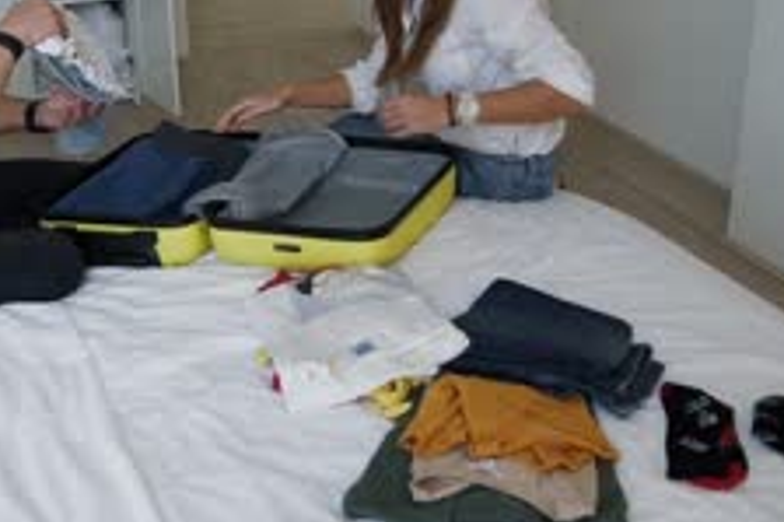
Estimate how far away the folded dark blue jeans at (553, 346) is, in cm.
146.1
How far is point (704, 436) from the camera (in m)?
1.310
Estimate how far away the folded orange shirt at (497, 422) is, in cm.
130.9
